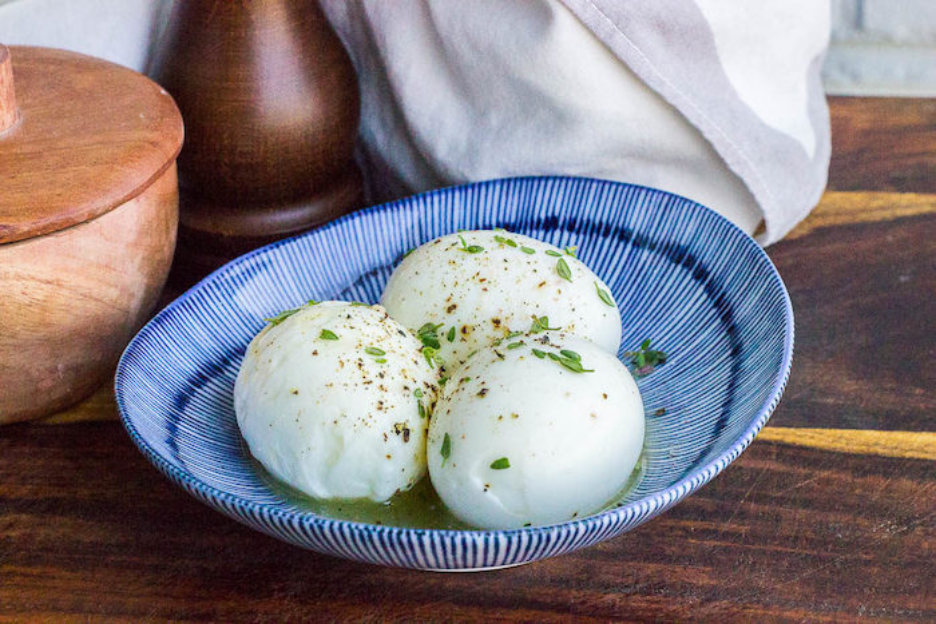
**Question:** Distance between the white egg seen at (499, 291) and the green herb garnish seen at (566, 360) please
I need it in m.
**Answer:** 0.041 metres

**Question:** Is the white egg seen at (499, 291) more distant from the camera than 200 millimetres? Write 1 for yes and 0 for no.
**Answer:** 1

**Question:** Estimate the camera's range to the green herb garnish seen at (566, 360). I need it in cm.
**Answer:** 34.2 centimetres

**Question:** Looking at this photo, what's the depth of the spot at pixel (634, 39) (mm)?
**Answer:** 410 millimetres

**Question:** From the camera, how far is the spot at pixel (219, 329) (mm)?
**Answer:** 387 millimetres

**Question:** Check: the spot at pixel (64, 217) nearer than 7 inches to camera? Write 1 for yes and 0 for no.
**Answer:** 0

